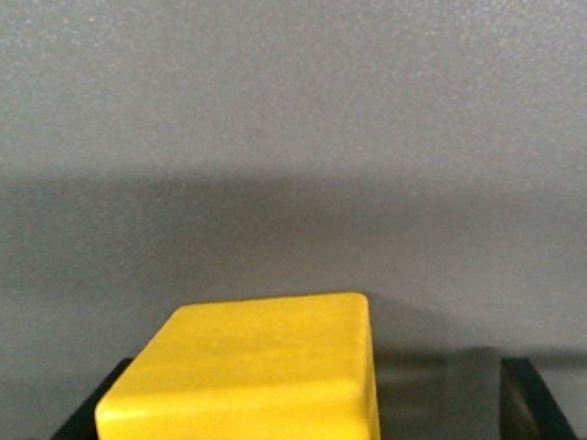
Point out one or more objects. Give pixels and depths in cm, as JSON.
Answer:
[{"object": "block", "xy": [251, 422], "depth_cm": 10.7}]

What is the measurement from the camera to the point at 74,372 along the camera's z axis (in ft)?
0.548

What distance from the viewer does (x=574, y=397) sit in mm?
155

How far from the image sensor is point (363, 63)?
142mm

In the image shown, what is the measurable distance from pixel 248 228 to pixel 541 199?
7.5cm

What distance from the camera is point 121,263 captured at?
0.159m

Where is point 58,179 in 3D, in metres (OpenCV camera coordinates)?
(-0.059, -0.011, 0.156)

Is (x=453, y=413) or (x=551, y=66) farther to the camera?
(x=453, y=413)

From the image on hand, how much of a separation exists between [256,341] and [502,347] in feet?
0.221

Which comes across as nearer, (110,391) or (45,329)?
(110,391)

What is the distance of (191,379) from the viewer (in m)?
0.116

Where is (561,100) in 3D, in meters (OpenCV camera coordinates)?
(0.066, -0.030, 0.138)

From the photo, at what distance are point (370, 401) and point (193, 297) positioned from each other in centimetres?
5.8

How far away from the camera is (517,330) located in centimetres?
15.2

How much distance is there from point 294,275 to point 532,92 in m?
0.076

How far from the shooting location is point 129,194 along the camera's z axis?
0.508ft

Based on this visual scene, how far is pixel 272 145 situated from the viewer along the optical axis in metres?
0.148
